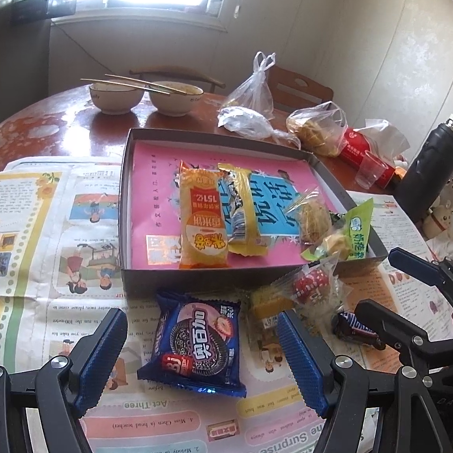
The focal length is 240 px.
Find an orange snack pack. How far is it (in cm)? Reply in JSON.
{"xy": [203, 214], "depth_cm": 19.1}
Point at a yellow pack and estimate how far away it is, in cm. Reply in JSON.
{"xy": [242, 210], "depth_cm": 22.3}
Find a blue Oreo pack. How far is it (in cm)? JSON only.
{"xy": [199, 343], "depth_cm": 15.0}
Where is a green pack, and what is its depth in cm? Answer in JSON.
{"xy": [357, 224], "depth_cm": 20.5}
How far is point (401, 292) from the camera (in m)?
0.264
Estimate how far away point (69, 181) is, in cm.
25.4
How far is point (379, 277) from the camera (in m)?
0.270
